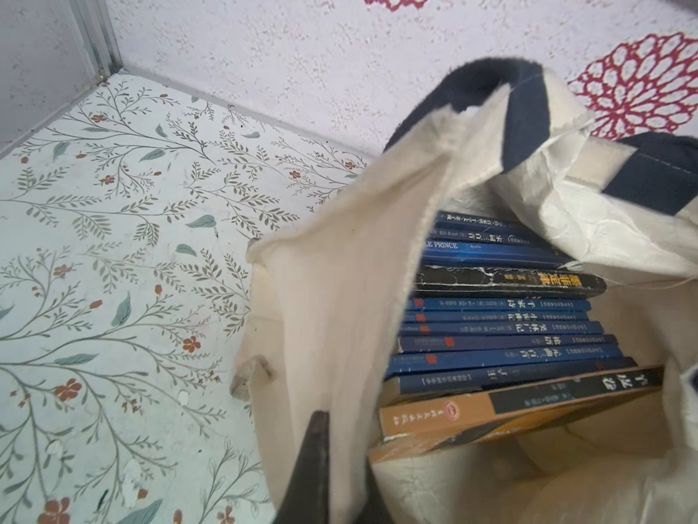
Operator: Camera-to-pixel (16, 418) range?
(A) 41.2 centimetres (B) 20.5 centimetres (C) 29.0 centimetres (D) 14.5 centimetres
Robot: B
Operator: Depth to pixel (134, 77), please.
(A) 22.5 centimetres (B) 78.4 centimetres (C) 42.0 centimetres
Robot: C
Operator: Depth difference? pixel (75, 180) vs. pixel (159, 319).
(A) 8.0 centimetres (B) 4.5 centimetres
Robot: B
Operator: Estimate depth: pixel (99, 200).
(A) 16.4 centimetres (B) 30.8 centimetres
Robot: B
Operator: Say whether pixel (566, 29) sits closer to the lens than pixel (216, 383) does.
(A) Yes (B) No
Robot: B
Operator: How far off is pixel (134, 77) from pixel (16, 418)?
(A) 21.2 centimetres (B) 43.0 centimetres
Robot: B
Operator: So how far is pixel (99, 200) from pixel (159, 319)?
(A) 66.3 centimetres (B) 32.0 centimetres (C) 15.4 centimetres
Robot: C
